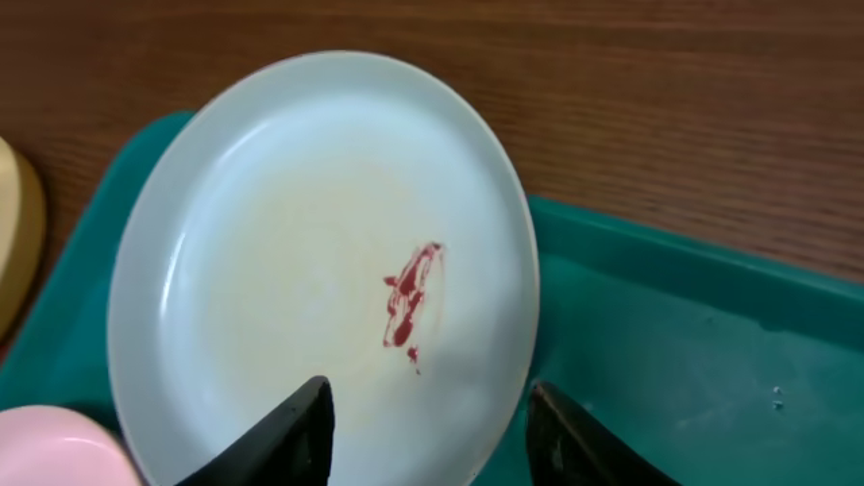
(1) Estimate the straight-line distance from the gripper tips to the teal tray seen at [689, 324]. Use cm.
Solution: 10.1
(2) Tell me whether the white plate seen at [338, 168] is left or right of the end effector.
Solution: left
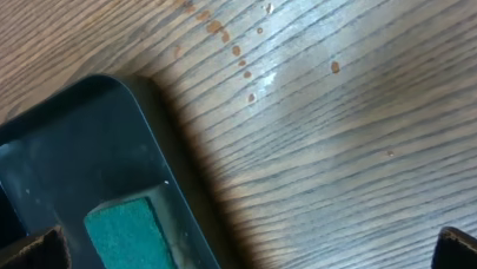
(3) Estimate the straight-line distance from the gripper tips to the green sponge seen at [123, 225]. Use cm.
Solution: 19.0
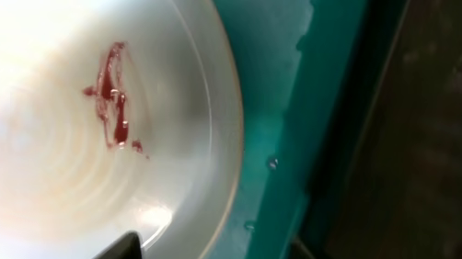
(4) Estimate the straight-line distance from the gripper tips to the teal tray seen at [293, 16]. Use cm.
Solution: 8.7
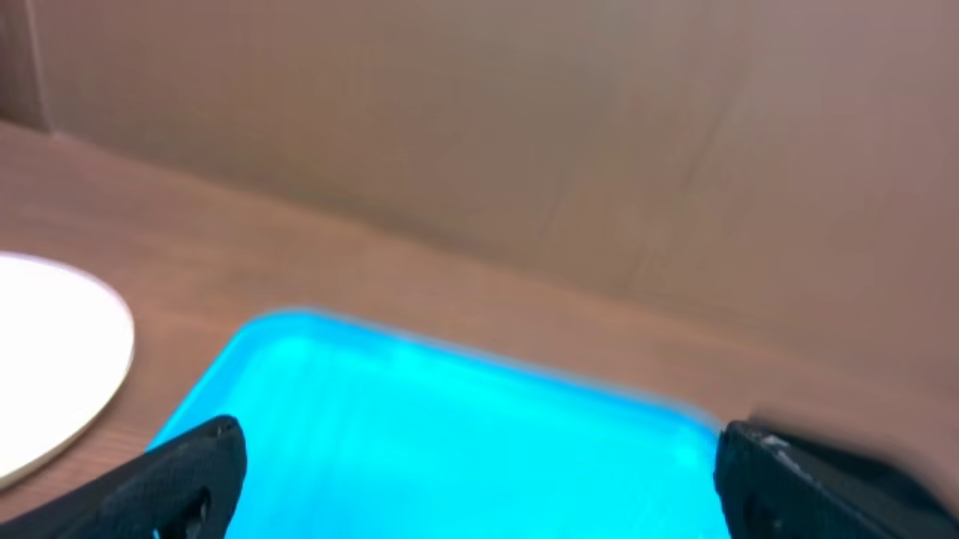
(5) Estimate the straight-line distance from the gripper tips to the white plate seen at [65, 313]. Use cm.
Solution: 34.2
